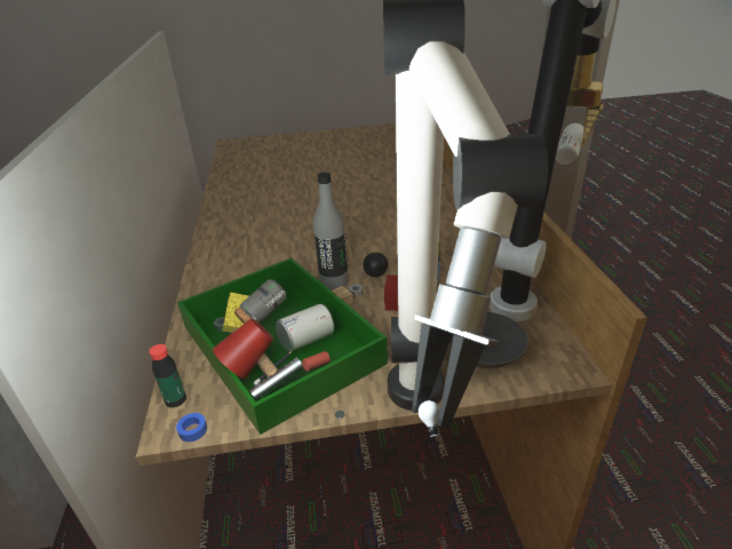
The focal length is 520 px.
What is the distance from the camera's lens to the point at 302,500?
6.002ft

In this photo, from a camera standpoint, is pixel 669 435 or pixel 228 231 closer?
pixel 228 231

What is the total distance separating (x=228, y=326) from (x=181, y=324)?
0.167 meters

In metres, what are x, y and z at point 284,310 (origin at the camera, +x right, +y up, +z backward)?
(-0.200, -0.088, -1.269)

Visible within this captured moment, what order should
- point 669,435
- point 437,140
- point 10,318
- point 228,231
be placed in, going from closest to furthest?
point 437,140 → point 10,318 → point 228,231 → point 669,435

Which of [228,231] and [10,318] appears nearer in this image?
[10,318]

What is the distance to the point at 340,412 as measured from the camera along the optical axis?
3.265ft

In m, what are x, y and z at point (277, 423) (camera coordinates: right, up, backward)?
(-0.167, -0.281, -0.976)

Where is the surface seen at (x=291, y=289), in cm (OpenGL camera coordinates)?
(-19.4, -4.0, -134.0)

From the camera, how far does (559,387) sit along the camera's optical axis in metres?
1.026

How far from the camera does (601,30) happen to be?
107.6cm

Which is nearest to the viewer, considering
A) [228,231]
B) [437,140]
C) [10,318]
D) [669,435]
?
[437,140]

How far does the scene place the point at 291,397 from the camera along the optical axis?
0.967m

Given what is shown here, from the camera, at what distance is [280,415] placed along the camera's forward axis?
972 mm

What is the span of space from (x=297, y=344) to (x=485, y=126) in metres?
0.671

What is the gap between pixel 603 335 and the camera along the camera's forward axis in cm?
103.9

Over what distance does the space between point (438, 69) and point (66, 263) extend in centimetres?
83.0

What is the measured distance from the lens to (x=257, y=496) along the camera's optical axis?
1848 millimetres

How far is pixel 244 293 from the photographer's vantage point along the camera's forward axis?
1.285m

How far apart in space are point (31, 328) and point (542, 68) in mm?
1029

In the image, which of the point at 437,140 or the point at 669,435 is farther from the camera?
the point at 669,435

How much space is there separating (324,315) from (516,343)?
41.6 centimetres

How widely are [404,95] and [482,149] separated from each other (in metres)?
0.146
